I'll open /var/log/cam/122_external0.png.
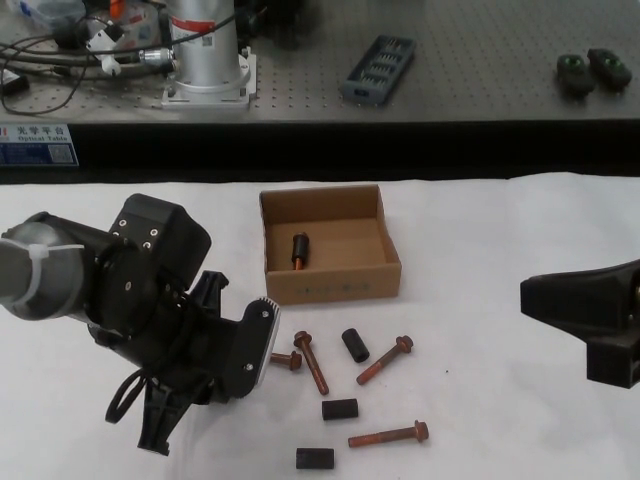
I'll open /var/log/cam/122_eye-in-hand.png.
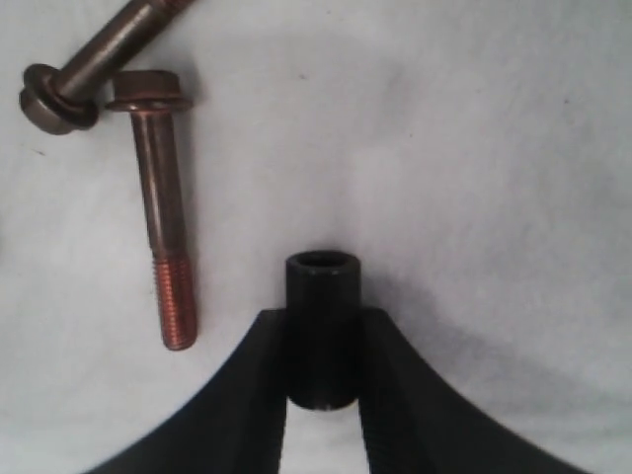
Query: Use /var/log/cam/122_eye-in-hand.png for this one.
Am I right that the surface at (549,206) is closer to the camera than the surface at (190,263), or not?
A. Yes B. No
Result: A. Yes
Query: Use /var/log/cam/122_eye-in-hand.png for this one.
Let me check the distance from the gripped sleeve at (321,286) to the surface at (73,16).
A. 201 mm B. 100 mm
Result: B. 100 mm
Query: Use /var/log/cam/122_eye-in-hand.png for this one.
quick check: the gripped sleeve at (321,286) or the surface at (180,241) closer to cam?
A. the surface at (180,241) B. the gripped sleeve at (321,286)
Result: B. the gripped sleeve at (321,286)
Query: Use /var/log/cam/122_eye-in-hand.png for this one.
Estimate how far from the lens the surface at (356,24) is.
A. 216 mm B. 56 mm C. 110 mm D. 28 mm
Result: C. 110 mm
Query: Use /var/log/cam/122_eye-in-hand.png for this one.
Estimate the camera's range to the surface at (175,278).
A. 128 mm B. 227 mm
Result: A. 128 mm
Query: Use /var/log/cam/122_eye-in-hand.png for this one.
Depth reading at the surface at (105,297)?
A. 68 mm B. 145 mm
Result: B. 145 mm
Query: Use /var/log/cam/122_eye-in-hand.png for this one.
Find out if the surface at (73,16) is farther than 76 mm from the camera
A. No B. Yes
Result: B. Yes
